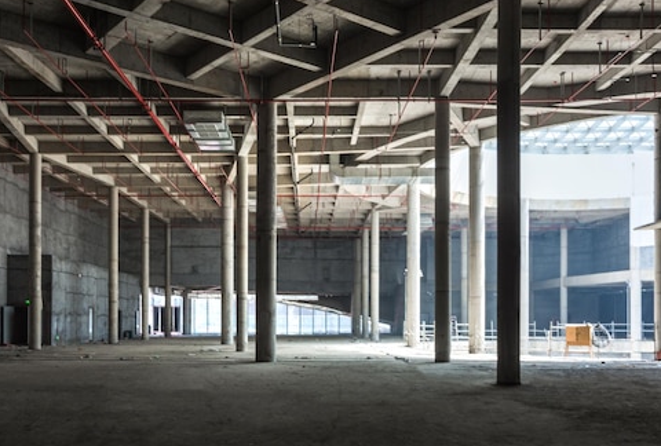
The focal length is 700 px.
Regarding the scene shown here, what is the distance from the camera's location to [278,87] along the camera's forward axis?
23.0m

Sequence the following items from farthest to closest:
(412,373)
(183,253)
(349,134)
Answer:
(183,253) → (349,134) → (412,373)

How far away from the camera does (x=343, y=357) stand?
2531cm

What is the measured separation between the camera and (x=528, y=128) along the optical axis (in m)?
28.4

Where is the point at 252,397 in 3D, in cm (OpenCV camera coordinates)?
(-144, 322, 1289)

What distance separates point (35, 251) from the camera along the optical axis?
99.7 ft

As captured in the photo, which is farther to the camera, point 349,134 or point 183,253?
point 183,253

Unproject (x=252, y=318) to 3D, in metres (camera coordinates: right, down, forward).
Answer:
(-7.03, 8.63, 63.04)

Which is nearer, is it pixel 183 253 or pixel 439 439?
pixel 439 439

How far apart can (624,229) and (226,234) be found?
36.4 meters

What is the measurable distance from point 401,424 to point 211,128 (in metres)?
16.2

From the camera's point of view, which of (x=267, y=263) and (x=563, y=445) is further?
(x=267, y=263)

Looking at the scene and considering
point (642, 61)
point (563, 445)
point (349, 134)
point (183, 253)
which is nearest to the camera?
point (563, 445)

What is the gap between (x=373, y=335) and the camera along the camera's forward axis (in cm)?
4523

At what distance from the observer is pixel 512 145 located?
15.4m

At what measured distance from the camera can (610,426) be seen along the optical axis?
9.84 m

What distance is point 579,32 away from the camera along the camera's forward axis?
19.3m

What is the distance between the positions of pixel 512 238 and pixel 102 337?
36.3 metres

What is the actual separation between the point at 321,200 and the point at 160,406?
3381cm

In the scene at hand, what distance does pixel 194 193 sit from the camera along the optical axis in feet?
146

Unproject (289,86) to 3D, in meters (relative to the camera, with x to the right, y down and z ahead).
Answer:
(-1.31, -4.38, 22.57)

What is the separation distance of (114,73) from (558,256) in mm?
51255

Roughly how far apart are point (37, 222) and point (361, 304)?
101 ft
